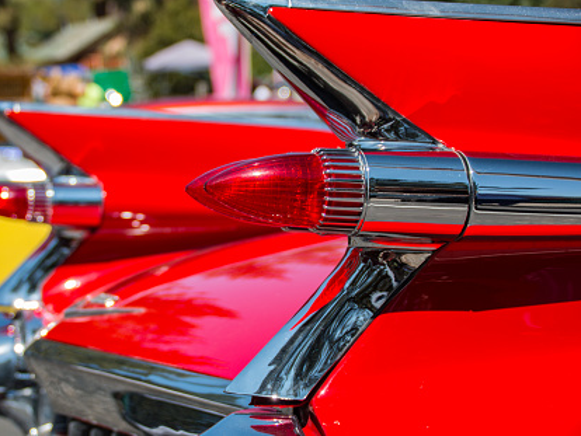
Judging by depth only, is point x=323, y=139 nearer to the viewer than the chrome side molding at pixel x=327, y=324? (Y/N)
N
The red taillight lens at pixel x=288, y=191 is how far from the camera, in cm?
126.8 centimetres or so.
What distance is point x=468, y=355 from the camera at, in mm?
1298 millimetres, roughly.
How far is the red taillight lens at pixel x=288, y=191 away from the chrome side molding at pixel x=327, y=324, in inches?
6.2 inches
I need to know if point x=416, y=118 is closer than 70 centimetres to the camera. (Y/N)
N
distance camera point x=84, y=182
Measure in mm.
1862 millimetres from the camera.
